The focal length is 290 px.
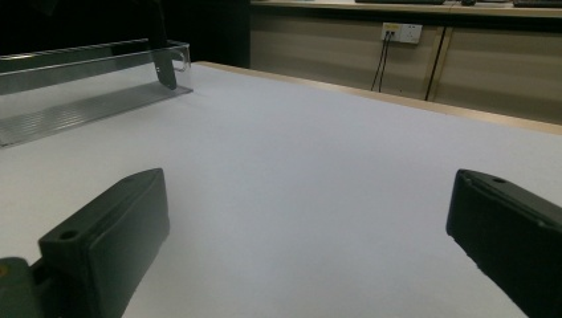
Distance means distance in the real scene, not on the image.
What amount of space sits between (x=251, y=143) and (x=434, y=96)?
4.476ft

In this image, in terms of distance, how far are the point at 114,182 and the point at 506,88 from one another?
1.526 m

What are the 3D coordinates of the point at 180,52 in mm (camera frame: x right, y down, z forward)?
(-147, -157, 423)

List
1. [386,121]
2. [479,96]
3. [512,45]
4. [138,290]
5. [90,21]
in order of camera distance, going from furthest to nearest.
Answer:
[479,96]
[512,45]
[90,21]
[386,121]
[138,290]

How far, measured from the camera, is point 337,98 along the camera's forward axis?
0.432m

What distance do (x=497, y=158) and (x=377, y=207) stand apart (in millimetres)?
157

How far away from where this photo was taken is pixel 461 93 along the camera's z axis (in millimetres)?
1330

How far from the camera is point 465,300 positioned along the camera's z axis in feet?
0.509

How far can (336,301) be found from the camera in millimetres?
155

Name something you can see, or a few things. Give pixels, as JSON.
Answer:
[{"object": "clear tray", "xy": [80, 93]}]

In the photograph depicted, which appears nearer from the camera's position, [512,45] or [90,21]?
[90,21]

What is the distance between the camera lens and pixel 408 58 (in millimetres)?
1372

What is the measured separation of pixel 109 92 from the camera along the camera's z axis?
36.4cm

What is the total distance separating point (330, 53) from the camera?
1.563 m

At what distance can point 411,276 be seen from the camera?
16.8 cm

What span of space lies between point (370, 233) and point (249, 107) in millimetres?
262

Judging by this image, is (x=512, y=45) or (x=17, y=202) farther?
(x=512, y=45)

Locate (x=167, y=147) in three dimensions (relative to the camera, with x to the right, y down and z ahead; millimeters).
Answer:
(-120, -11, 305)
